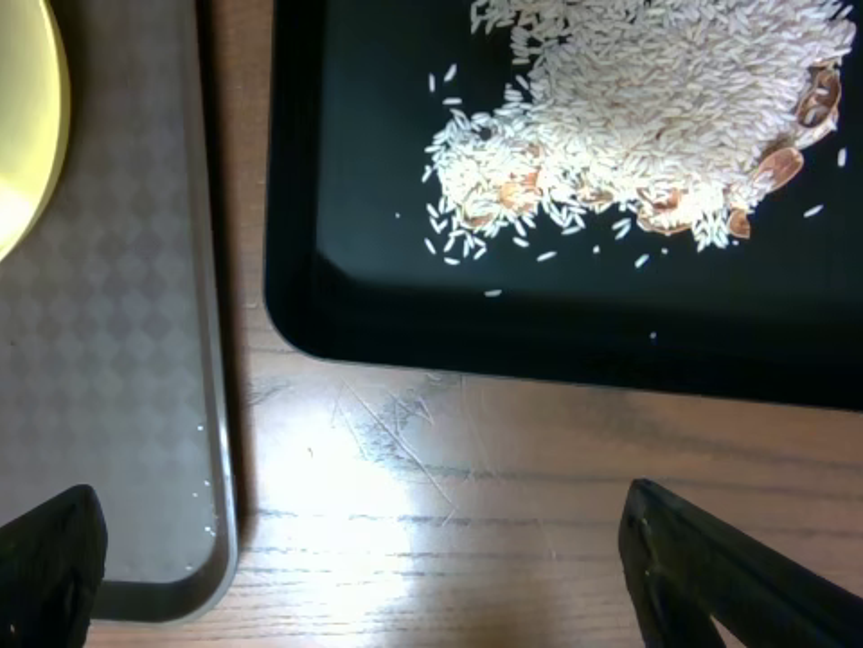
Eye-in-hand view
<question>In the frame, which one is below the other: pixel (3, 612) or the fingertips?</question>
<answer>Pixel (3, 612)</answer>
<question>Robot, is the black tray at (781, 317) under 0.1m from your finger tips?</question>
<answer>No</answer>
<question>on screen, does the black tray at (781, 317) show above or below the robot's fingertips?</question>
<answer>Above</answer>
